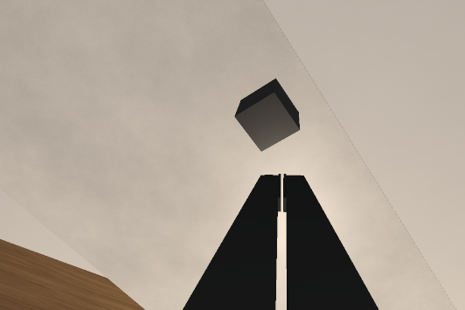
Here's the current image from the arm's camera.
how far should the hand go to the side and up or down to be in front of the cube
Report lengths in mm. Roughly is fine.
Jog 8 mm to the left and 6 mm up.
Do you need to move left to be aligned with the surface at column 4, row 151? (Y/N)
Y
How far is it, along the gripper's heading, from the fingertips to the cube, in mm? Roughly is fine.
51 mm from the fingertips.
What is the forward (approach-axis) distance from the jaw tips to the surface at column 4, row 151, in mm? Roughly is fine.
Roughly 78 mm.
